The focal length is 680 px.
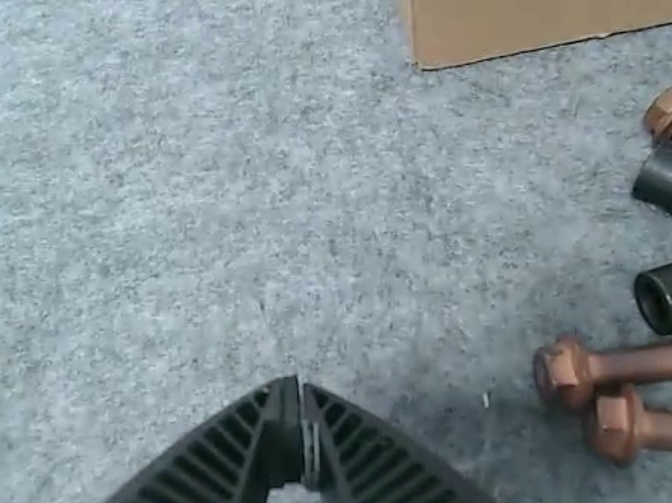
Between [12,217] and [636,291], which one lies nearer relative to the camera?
[636,291]

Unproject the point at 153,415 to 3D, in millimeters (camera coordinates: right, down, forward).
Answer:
(-52, 47, 193)

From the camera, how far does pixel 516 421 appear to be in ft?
0.582

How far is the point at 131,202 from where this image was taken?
0.237m

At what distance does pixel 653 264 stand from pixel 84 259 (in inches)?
6.94

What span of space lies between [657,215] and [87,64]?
219mm

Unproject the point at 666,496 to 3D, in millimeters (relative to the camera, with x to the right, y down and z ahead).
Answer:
(80, 59, 163)

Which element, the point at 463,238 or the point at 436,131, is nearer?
the point at 463,238

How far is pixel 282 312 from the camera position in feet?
0.671

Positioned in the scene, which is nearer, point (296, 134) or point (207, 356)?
point (207, 356)

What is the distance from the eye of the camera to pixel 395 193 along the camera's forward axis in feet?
0.733

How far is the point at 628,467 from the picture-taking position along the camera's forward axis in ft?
0.549

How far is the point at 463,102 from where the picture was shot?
241mm

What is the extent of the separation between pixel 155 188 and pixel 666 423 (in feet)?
0.568

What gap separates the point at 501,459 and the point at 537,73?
0.139m

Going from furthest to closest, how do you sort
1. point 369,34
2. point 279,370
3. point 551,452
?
point 369,34
point 279,370
point 551,452

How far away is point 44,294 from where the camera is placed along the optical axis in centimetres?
22.1

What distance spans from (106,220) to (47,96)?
0.072 metres

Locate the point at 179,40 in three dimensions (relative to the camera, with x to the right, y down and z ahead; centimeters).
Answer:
(-6.3, -8.5, 28.1)

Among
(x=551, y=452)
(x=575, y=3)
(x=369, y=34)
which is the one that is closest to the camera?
(x=551, y=452)

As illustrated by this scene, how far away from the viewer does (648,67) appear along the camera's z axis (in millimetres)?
238

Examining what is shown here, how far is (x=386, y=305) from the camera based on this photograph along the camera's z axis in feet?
0.659

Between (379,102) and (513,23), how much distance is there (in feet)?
0.171
